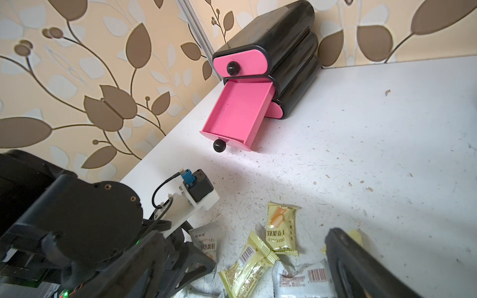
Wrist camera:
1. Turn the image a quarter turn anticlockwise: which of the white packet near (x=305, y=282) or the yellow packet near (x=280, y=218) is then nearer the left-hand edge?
the yellow packet
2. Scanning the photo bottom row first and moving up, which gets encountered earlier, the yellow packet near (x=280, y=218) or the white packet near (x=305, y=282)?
the white packet
